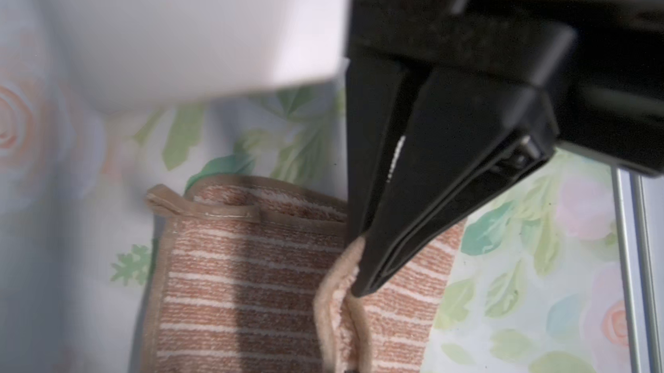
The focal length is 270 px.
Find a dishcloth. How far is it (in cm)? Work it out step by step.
Location: (253, 243)
Opposite edges: (152, 278), (426, 341)
Apparent size = √((426 - 152)² + (341 - 278)²) = 281 px
Real size ≈ 15.5 cm
Depth = focal length × real size / apparent size = 270 × 15.5 / 281 = 14.9 cm
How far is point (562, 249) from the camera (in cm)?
18.4
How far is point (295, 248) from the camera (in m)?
0.15
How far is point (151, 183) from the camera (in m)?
0.15
